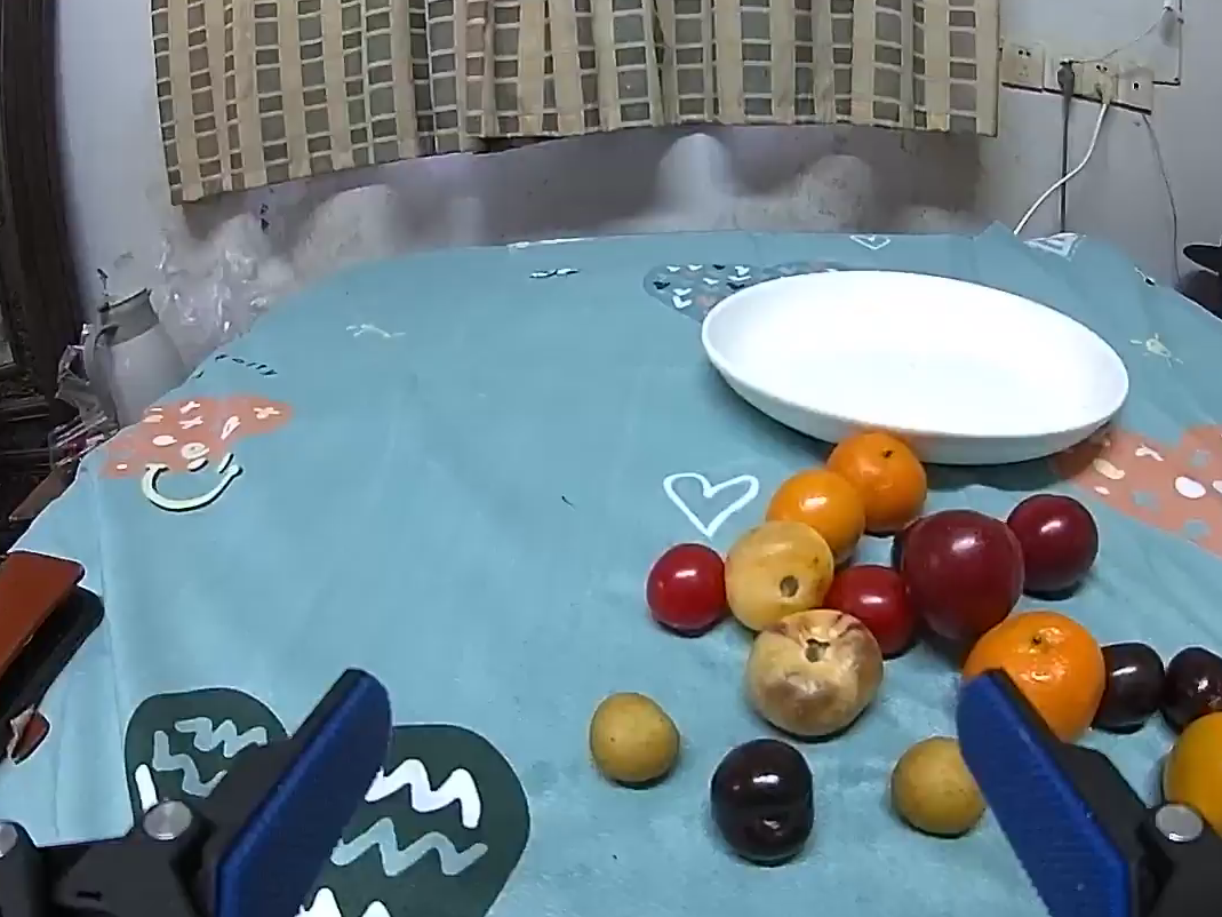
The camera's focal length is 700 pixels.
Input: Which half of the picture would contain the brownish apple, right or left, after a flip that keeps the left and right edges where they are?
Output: right
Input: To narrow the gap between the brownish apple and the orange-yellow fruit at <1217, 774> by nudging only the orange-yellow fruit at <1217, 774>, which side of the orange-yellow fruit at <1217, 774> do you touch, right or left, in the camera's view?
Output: right
